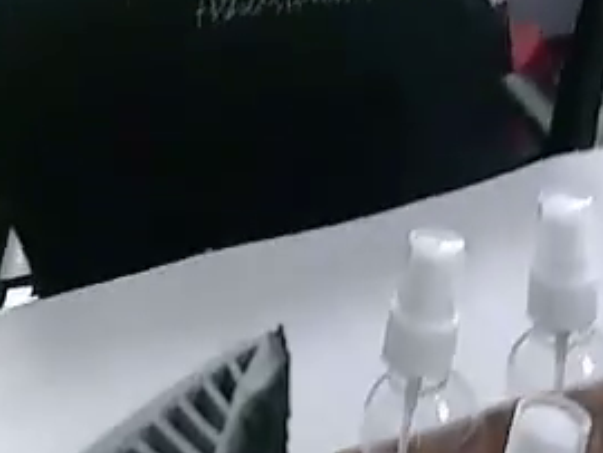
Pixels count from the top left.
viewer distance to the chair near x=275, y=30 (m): 0.60
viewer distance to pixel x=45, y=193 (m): 0.70
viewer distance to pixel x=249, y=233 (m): 0.72
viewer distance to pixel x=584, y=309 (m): 0.33
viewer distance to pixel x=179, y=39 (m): 0.59
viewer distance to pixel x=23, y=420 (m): 0.52
